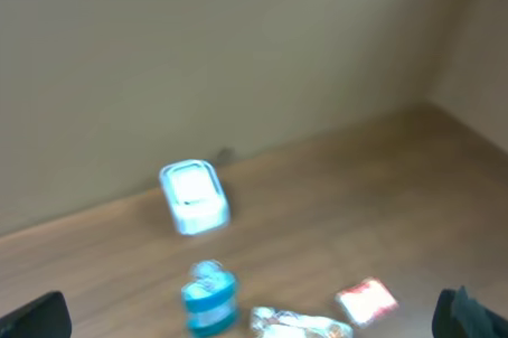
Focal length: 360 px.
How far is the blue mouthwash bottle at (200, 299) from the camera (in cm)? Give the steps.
Real size: about 7.7 cm
Opposite edges: (182, 299), (235, 299)
Size in the image = 235 - 182 = 53 px
Depth = focal length * real size / size in the image = 360 * 7.7 / 53 = 52.3 cm
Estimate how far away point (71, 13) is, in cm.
50.6
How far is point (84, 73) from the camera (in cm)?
57.0
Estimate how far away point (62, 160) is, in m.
0.652
